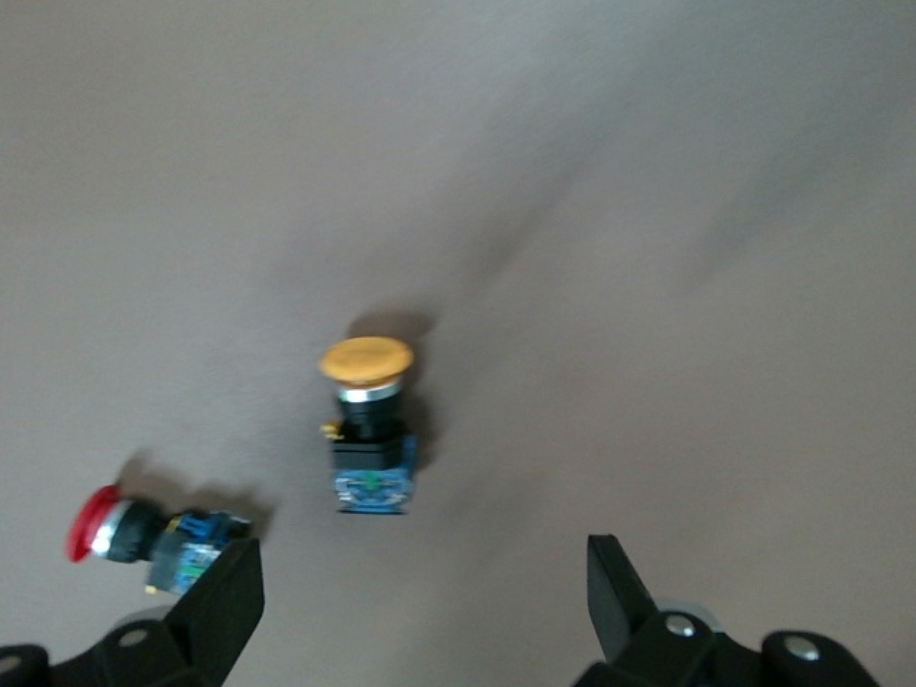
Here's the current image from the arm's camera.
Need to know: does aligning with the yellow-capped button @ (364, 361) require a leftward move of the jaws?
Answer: yes
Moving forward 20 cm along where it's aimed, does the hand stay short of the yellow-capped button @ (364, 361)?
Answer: no
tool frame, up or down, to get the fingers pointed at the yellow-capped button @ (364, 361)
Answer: up
